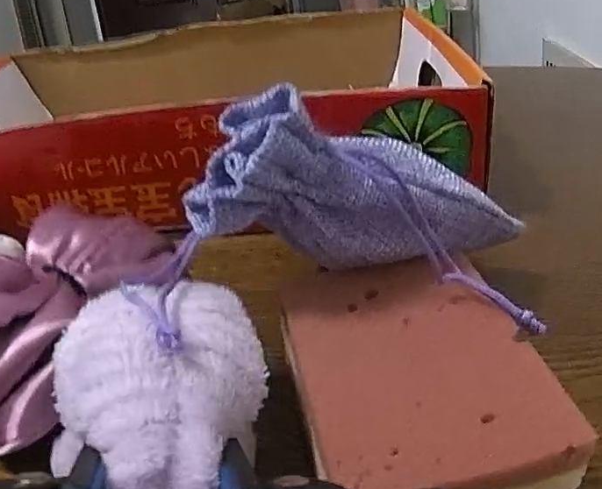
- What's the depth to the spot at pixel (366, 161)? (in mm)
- 196 millimeters.
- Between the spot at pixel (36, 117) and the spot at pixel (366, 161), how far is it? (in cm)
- Roughly 38.6 centimeters.
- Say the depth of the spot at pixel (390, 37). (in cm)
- Its depth is about 49.0 centimeters.
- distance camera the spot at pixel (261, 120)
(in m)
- It's roughly 0.179 meters from the lens.
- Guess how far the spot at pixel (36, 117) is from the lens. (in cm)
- Maybe 49.5 centimeters.
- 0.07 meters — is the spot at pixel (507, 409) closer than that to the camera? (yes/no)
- no
